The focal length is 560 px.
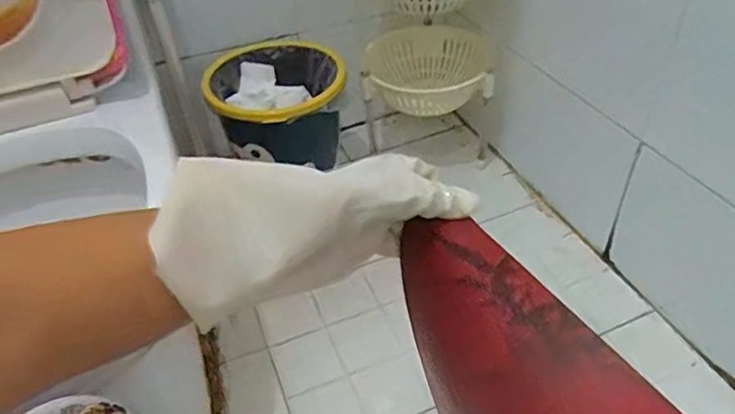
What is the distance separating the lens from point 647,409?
0.332m

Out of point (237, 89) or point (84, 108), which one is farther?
point (237, 89)

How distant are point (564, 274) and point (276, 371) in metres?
0.520

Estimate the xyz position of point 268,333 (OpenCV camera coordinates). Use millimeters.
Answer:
(-163, 208, 921)

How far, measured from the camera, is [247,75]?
107.5 cm

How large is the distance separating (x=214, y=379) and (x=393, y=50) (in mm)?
745

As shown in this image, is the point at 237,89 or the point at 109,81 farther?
the point at 237,89

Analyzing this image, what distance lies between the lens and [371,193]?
393 millimetres

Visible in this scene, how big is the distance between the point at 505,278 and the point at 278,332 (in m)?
0.597

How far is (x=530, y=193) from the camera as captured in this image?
3.961ft

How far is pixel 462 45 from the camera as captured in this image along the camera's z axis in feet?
4.023

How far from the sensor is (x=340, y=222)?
15.13 inches

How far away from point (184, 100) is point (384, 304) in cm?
58.3

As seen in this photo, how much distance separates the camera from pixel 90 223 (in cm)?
31.7

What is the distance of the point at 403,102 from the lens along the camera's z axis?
107.7cm

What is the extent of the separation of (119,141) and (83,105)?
0.243 feet

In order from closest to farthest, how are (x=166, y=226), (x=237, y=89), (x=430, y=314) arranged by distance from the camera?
(x=166, y=226) → (x=430, y=314) → (x=237, y=89)

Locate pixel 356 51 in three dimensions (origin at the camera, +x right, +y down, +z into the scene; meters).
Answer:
(-0.025, -0.350, 1.268)

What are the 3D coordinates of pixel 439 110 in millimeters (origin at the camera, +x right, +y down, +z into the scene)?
(141, -189, 1102)

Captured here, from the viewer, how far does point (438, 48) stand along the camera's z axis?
122.3 centimetres

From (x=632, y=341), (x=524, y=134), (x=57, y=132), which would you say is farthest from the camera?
(x=524, y=134)

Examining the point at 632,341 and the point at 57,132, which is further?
the point at 632,341

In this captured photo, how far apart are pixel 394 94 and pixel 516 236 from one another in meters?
0.356
